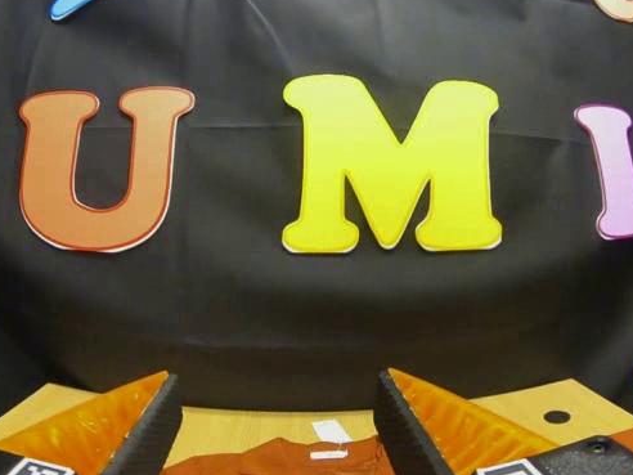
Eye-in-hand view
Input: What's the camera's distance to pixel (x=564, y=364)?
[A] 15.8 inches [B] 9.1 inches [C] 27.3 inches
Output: [C] 27.3 inches
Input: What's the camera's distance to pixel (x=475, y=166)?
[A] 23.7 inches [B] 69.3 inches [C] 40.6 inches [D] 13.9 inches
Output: [A] 23.7 inches
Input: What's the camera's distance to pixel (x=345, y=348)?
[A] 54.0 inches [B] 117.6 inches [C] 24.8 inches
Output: [C] 24.8 inches
